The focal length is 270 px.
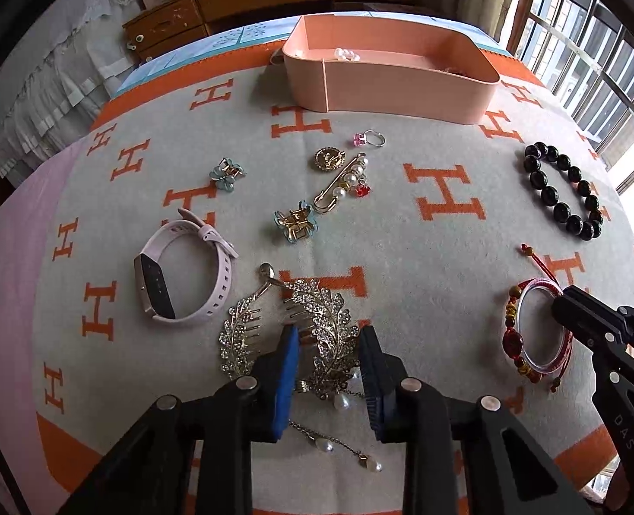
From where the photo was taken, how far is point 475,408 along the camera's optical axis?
6.1cm

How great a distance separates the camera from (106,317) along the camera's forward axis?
145 millimetres

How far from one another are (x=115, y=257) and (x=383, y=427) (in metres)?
0.206

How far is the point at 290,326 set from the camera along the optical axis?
0.377ft

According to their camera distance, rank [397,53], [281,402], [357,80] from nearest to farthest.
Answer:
1. [281,402]
2. [357,80]
3. [397,53]

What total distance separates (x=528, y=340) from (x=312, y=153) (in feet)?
0.602

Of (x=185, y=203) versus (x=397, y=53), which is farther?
(x=397, y=53)

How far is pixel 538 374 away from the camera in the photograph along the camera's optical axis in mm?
95

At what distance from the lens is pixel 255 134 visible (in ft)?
0.611

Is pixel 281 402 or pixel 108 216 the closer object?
pixel 281 402

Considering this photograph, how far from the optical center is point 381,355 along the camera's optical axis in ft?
0.294

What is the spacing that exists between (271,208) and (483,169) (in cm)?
15.1

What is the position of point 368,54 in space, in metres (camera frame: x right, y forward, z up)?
(0.054, 0.222, 0.221)

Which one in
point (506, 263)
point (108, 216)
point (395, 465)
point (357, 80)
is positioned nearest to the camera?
point (395, 465)

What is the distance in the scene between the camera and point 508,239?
5.37 inches

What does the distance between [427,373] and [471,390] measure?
0.028 meters

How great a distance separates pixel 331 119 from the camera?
0.603 ft

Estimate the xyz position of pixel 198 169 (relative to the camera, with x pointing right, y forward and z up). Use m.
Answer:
(-0.089, 0.180, 0.067)

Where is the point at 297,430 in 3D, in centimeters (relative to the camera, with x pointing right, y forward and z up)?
(-1.0, 11.3, -8.6)

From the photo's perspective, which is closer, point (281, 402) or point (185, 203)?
point (281, 402)

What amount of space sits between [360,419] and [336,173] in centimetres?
14.3

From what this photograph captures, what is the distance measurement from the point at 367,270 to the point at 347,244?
0.060 ft

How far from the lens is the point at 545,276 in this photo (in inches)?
4.91
